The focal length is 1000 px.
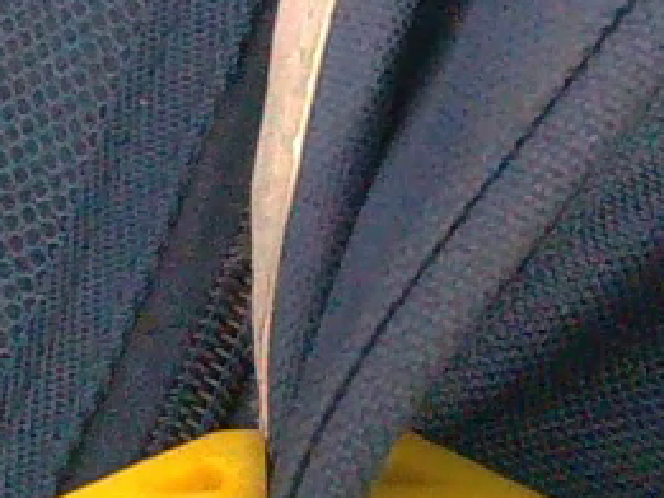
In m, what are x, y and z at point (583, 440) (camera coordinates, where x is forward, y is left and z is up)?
(0.098, -0.023, -0.018)

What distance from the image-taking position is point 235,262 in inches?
3.80

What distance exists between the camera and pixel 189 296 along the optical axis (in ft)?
0.32

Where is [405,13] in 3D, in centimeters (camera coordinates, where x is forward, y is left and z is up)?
(7.4, -0.5, 1.8)

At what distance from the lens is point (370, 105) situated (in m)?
0.07

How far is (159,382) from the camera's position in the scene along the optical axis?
9.8cm

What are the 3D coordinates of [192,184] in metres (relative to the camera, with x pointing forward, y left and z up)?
(0.096, 0.014, 0.006)

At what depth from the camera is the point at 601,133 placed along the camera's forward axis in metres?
0.07

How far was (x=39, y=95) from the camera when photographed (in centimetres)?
10.0

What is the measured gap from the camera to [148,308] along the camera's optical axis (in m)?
0.10

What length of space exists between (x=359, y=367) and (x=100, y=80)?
46 millimetres

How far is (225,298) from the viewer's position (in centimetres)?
9.7

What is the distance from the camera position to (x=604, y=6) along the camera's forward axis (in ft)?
0.21

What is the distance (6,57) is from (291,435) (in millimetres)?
53

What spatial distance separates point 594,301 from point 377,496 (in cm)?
3.0
